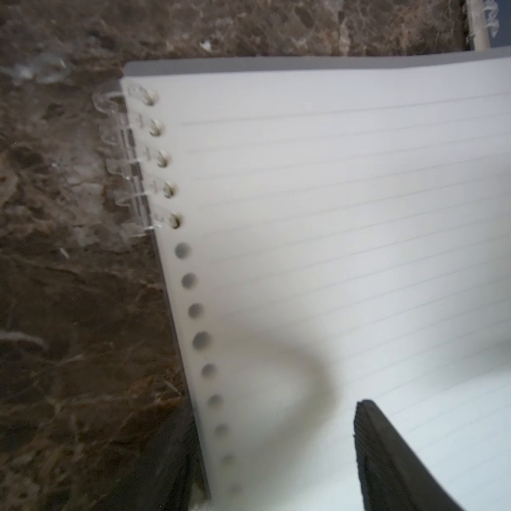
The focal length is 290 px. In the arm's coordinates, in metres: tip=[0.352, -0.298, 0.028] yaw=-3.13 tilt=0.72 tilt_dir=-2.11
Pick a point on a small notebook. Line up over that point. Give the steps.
Small notebook: at (344, 196)
Where the gripper would land: (263, 405)
Gap right in the picture: about 0.029 m
Gap up in the picture: about 0.073 m
Picture right, in the arm's axes = (cos(yaw), sin(yaw)) = (cos(-3.13), sin(-3.13)) = (-1.000, -0.012)
Picture up, in the arm's axes = (-sin(yaw), cos(yaw)) = (0.012, -1.000)
Move = gap right * picture right + gap up * picture up = 0.029 * (-1.000, -0.012) + 0.073 * (0.012, -1.000) = (-0.028, -0.073) m
Goal = tip + move = (0.352, -0.298) + (-0.028, -0.073) = (0.324, -0.371) m
Distance to move = sqrt((-0.028)^2 + (-0.073)^2) = 0.078 m
Already lined up (within 0.02 m)? 0.078 >= 0.02, so no
